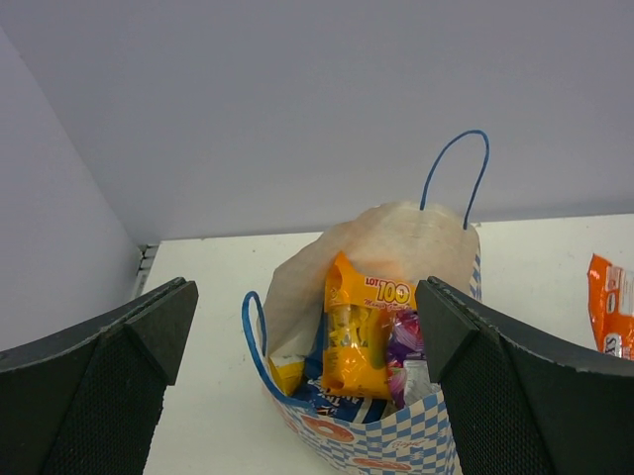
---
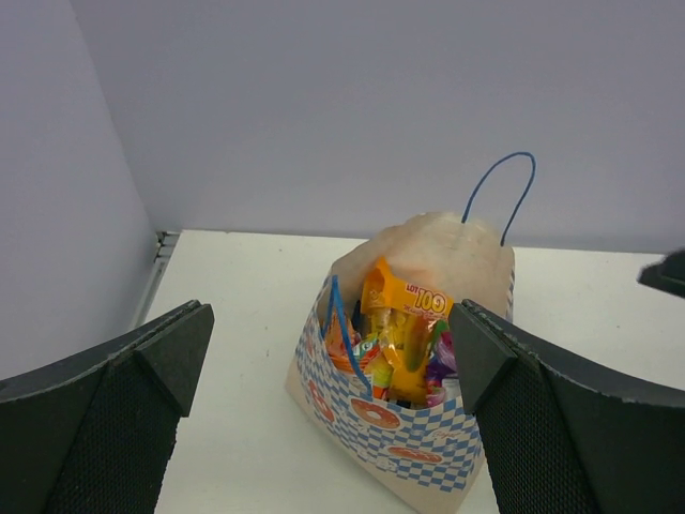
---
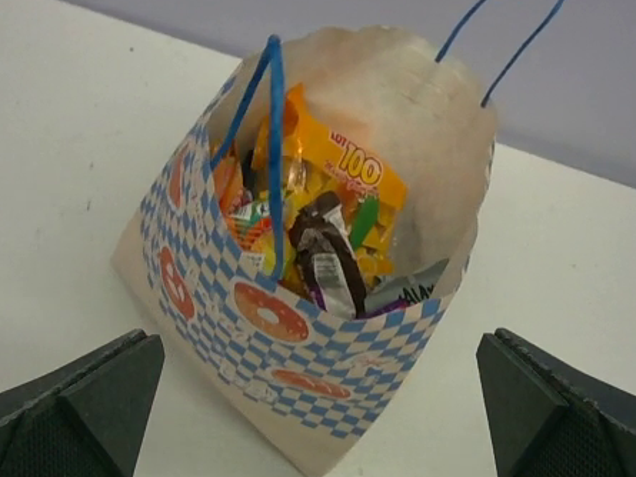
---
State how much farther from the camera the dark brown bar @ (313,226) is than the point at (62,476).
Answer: 28.3 centimetres
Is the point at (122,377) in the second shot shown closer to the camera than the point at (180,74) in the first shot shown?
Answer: yes
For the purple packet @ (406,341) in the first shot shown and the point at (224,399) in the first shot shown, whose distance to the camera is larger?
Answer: the point at (224,399) in the first shot shown
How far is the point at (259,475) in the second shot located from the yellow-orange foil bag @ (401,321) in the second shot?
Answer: 27.2 centimetres
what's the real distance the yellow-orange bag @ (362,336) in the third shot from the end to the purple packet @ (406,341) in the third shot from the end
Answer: 5.5 centimetres
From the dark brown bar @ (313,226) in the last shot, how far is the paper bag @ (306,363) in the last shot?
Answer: 11.1 centimetres
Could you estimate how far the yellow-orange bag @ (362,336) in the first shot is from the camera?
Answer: 46.1 centimetres
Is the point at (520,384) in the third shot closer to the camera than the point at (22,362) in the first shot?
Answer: no
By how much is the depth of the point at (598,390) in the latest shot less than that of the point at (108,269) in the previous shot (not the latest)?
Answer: 57.6 centimetres
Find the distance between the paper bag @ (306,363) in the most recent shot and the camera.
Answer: 31.4 centimetres
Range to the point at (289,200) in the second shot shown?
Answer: 77.3 centimetres
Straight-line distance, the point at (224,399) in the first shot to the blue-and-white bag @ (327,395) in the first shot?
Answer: 19.0 centimetres
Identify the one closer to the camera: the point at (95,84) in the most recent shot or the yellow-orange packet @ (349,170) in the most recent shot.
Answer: the yellow-orange packet @ (349,170) in the most recent shot
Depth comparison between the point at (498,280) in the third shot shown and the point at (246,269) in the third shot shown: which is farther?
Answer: the point at (498,280) in the third shot shown
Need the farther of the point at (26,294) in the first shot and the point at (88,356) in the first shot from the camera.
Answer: the point at (26,294) in the first shot
